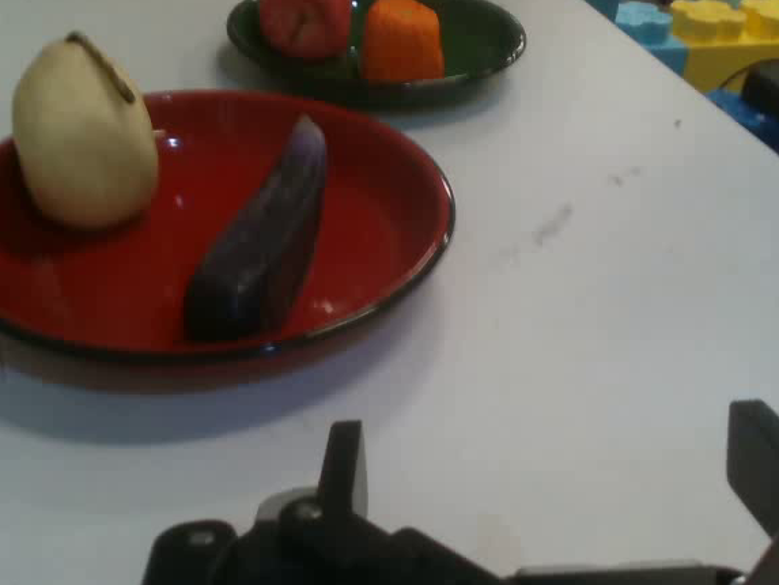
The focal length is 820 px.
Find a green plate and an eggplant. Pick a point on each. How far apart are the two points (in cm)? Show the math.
Green plate: at (481, 37), depth ~ 64.8 cm
Eggplant: at (244, 289), depth ~ 33.8 cm
Difference in the image plane ~ 23.9 cm
Depth difference = 64.8 - 33.8 = 31.0 cm
Distance = sqrt(difference in the image plane**2 + depth difference**2) = sqrt(23.9**2 + 31.0**2) = 39.1 cm
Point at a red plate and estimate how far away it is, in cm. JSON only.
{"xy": [98, 295], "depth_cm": 39.0}
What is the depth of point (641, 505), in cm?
31.2
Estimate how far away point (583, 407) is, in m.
0.352
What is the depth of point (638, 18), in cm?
139.4
